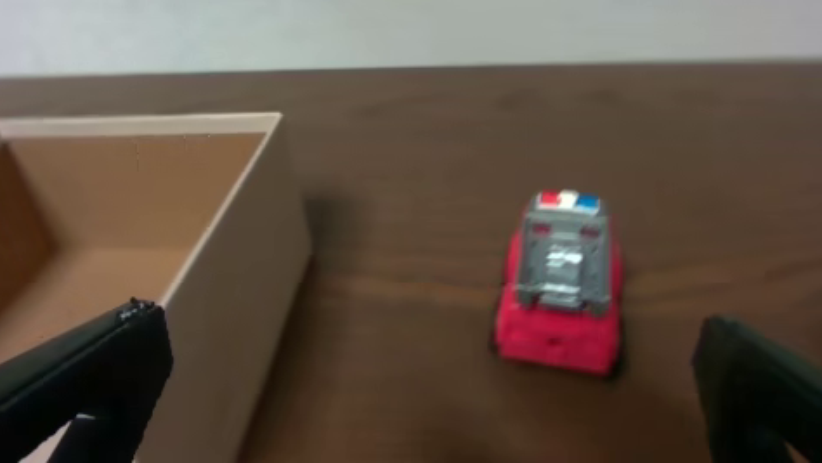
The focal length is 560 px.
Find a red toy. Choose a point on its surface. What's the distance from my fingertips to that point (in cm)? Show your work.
Where the fingertips would meet: pixel (425, 355), depth: about 9.5 cm
Red toy: pixel (557, 326), depth: about 24.2 cm
Forward = object depth - fingertip depth = 24.2 - 9.5 = 14.7 cm
Right of the fingertips: about 5.7 cm
Down from the fingertips: about 4.2 cm
Straight-line distance = sqrt(forward^2 + right^2 + down^2) = sqrt(14.7^2 + 5.7^2 + 4.2^2) = 16.3 cm
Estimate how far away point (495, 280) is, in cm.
33.5
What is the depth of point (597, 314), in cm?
23.4
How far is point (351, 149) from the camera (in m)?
0.477
